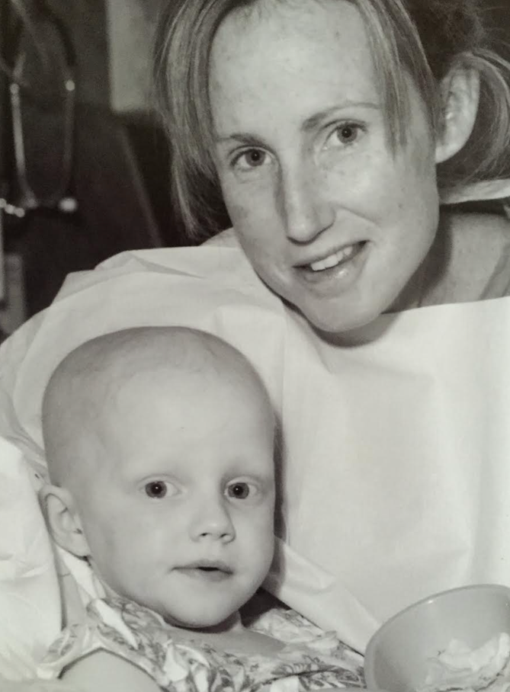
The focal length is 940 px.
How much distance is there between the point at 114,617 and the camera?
61 centimetres

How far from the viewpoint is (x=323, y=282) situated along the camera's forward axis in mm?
793

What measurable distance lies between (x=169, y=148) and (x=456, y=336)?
0.33 meters

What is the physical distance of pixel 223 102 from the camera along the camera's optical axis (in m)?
0.75

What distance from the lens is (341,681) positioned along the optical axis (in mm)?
664

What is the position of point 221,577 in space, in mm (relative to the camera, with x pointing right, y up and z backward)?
(-23, -160, -649)

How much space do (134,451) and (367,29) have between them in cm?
37

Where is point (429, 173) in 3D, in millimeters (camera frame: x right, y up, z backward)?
(147, 145, -792)

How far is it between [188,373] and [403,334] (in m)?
0.23

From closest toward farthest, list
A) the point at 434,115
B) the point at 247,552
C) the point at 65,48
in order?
the point at 247,552
the point at 434,115
the point at 65,48

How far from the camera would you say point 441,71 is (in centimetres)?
79

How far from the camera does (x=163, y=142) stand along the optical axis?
917 mm

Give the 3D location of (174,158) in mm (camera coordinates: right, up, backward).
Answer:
(-77, 178, -894)

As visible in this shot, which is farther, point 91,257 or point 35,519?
point 91,257

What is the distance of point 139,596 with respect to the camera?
2.14 feet

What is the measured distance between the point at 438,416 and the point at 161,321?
27 cm

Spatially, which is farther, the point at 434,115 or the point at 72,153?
the point at 72,153

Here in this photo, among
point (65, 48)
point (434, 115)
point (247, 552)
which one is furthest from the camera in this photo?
point (65, 48)

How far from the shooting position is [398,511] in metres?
0.78

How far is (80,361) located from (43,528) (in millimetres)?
126

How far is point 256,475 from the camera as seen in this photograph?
2.24 ft

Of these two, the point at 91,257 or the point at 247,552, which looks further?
the point at 91,257

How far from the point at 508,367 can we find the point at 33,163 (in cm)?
62
